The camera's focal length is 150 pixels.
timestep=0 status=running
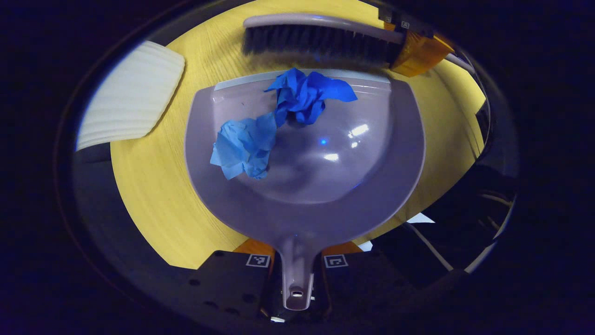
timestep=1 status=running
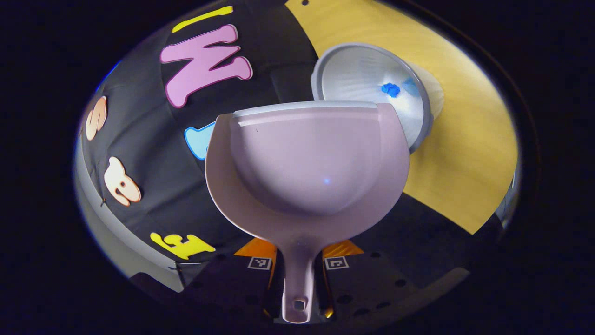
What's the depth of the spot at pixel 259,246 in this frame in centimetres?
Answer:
9.7
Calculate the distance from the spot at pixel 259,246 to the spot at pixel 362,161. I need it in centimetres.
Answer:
12.1
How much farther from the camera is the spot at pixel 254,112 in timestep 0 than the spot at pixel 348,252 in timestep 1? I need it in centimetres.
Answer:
4.3
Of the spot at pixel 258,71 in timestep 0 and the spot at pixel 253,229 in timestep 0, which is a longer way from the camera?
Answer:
spot at pixel 258,71 in timestep 0
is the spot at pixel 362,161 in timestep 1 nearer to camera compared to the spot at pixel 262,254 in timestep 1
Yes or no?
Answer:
No.
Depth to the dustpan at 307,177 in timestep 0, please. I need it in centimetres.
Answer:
13.7
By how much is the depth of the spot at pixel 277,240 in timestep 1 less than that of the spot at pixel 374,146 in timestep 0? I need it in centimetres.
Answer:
3.1
